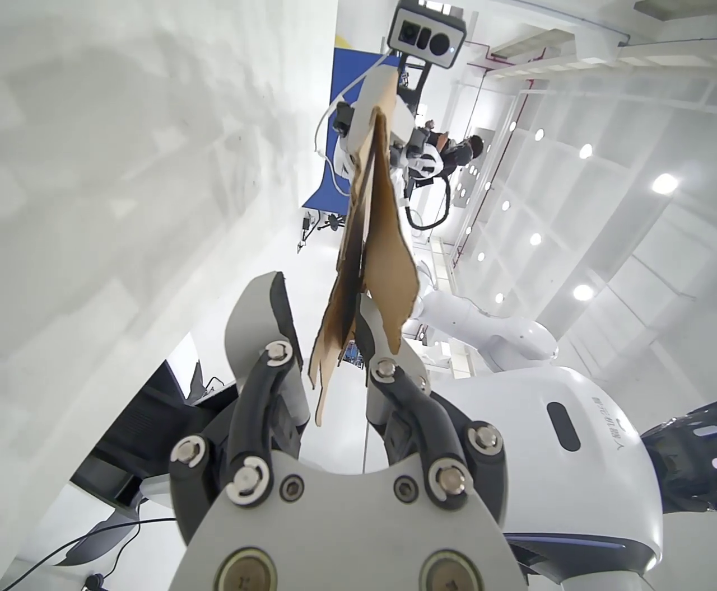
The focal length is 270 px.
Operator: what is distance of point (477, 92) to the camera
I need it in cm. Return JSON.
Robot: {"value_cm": 590.7}
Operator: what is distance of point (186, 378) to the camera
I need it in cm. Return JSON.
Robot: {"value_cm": 79.0}
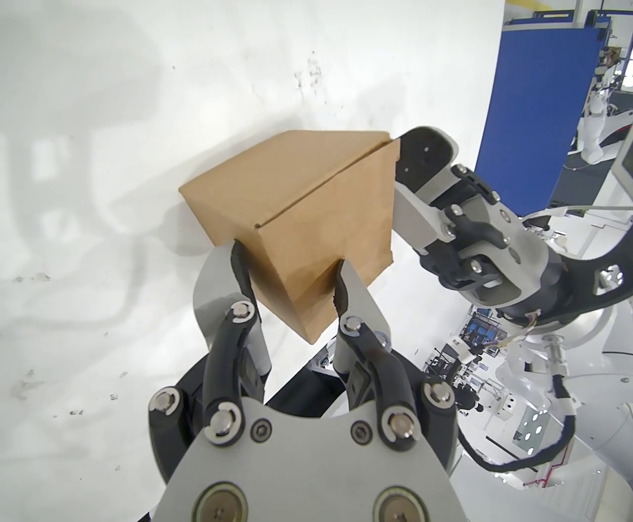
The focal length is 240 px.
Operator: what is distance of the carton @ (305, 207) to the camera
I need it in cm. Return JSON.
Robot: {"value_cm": 8.8}
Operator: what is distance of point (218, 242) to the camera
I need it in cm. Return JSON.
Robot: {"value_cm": 13.8}
